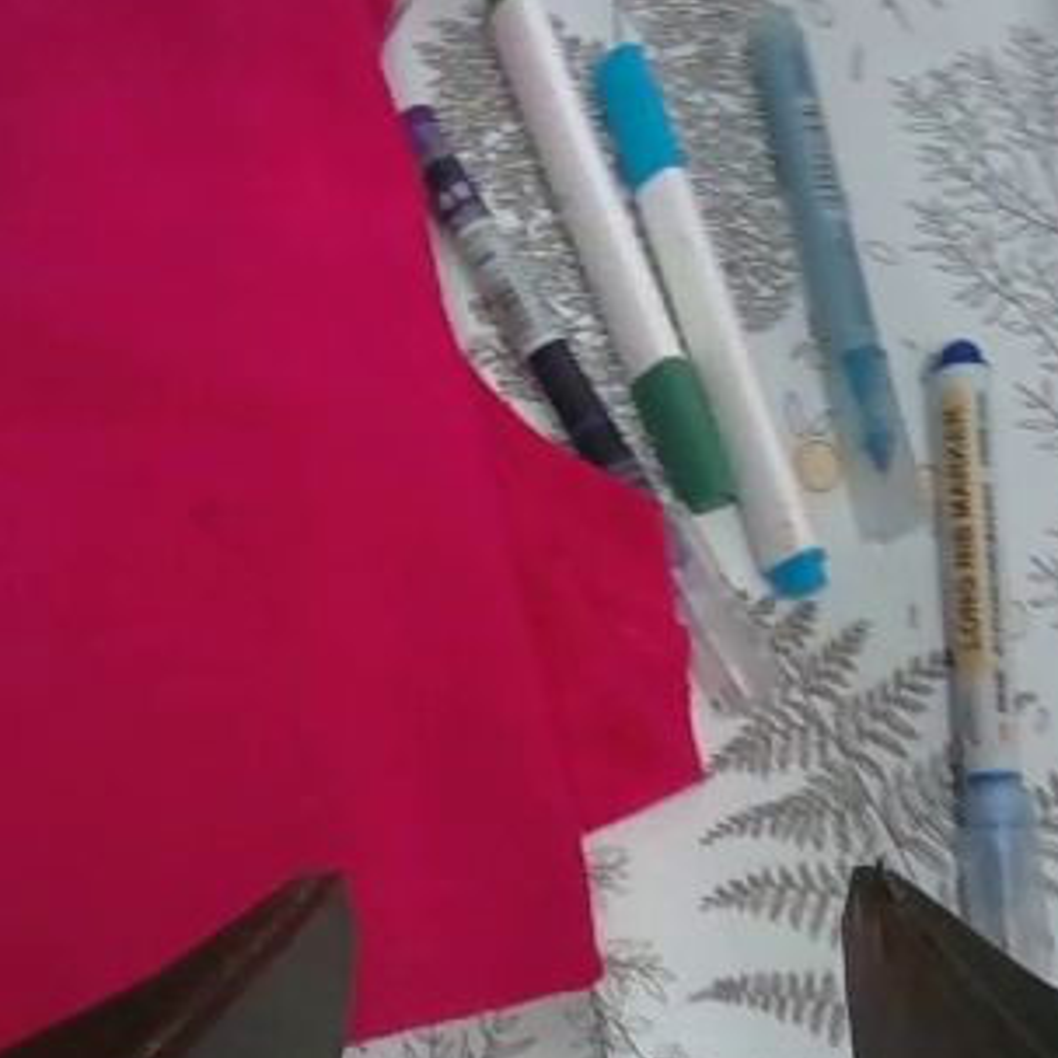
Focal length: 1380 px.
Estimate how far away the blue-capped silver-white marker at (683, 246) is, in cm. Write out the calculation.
True size ~ 12.5 cm
Edge pixels: (615, 46), (802, 594)
Apparent size = sqrt((802 - 615)**2 + (594 - 46)**2) = 579 px
Distance = focal length * true size / apparent size = 1380 * 12.5 / 579 = 29.8 cm
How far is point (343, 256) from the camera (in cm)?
26.2
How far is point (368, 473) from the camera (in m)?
0.25
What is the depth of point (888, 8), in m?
0.31
